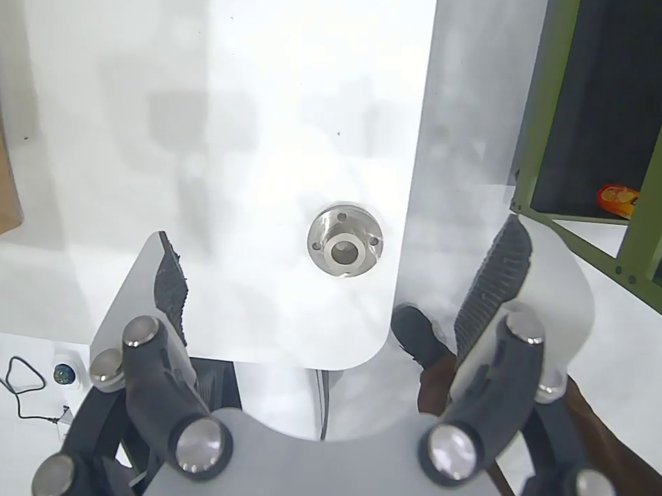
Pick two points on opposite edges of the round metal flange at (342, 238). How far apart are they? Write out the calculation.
True span ≈ 5.4 cm
Edge pixels: (319, 215), (370, 267)
Span in the image = √((370 - 319)² + (267 - 215)²) = 73 px
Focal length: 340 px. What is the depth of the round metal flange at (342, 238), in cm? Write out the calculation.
Depth = focal length × true span / span in the image = 340 × 5.4 / 73 = 25.2 cm
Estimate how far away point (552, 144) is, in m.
0.672
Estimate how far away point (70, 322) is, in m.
0.296
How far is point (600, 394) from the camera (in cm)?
104.2
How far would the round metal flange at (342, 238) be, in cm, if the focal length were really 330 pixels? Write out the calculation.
Depth = focal length × true span / span in the image = 330 × 5.4 / 73 = 24.4 cm
